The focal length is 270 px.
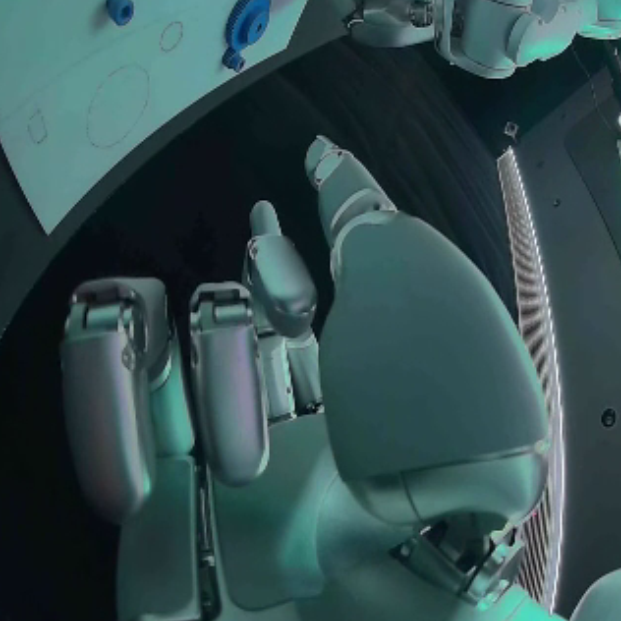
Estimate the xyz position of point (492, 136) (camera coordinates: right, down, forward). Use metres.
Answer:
(1.870, -1.393, 2.047)

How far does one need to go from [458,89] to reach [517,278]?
1677 millimetres

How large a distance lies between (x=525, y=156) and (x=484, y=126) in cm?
49.8

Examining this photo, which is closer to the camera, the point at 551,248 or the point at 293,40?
the point at 293,40

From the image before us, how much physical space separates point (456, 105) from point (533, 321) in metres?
1.89

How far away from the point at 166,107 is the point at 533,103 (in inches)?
131.99

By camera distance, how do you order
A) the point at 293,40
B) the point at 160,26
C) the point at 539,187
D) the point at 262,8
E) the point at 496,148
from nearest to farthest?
the point at 160,26 → the point at 262,8 → the point at 293,40 → the point at 539,187 → the point at 496,148

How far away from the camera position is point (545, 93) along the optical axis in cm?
166.6

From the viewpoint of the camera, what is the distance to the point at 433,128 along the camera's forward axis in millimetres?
1450

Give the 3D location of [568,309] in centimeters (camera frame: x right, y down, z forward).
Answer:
(141.0, 6.0, 102.4)

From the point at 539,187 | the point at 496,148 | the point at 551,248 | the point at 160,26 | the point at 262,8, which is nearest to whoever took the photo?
the point at 160,26

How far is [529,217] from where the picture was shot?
60.90 inches

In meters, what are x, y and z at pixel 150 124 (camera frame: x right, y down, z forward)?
(-0.161, -0.136, 0.206)

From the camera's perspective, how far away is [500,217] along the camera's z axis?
1.71 m

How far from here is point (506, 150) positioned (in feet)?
6.79

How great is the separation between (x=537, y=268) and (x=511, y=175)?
110.6 centimetres

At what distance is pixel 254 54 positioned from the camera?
0.28m

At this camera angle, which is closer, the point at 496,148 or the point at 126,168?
the point at 126,168

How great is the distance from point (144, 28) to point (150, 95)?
0.06 metres

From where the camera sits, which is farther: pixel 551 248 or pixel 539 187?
pixel 539 187

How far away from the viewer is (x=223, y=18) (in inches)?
7.15

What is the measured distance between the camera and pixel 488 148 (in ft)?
6.92

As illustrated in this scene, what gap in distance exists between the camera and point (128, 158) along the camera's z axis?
0.21 metres
